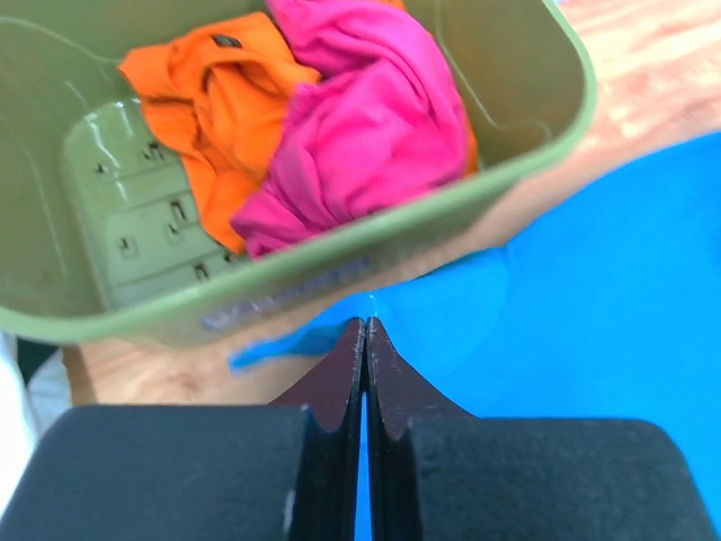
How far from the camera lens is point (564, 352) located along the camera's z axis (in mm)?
370

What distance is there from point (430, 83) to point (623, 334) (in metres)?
0.268

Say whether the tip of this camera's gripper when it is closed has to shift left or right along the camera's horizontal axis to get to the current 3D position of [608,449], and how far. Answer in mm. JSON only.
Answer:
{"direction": "right", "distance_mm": 19}

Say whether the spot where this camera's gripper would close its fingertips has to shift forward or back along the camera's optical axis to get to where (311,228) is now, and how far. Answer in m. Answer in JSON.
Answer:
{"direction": "forward", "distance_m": 0.165}

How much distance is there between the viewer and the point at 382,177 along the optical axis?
0.947 ft

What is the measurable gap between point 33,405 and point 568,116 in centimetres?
38.8

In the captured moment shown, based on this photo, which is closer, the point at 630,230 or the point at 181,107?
the point at 181,107

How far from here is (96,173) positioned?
0.372 m

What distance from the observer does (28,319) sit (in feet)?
0.628

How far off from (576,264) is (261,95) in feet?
0.988

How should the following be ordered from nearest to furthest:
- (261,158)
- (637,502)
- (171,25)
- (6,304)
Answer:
(637,502) < (6,304) < (261,158) < (171,25)

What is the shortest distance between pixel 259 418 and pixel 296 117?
29.2cm

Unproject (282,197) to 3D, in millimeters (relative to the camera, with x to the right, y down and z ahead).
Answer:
(-63, -56, 324)

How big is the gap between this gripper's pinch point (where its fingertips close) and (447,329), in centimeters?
19.5

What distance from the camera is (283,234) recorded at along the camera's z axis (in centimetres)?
30.8

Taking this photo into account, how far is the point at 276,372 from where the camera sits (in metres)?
0.359

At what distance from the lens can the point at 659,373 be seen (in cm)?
37.4

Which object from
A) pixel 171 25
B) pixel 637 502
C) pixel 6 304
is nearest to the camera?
pixel 637 502

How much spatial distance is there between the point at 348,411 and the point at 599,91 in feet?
1.792

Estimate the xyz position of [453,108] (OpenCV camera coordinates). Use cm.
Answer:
(6.2, -12.0, 31.8)

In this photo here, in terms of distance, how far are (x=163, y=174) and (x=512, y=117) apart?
0.297 metres

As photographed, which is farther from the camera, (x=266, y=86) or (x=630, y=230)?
(x=630, y=230)

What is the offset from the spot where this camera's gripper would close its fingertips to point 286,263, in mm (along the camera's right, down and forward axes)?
(-38, -26, 64)

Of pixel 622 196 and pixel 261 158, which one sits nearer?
pixel 261 158

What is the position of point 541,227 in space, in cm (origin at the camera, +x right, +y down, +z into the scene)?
(15.8, -4.3, 40.1)

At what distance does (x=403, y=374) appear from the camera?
0.319ft

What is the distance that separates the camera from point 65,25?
32.3 centimetres
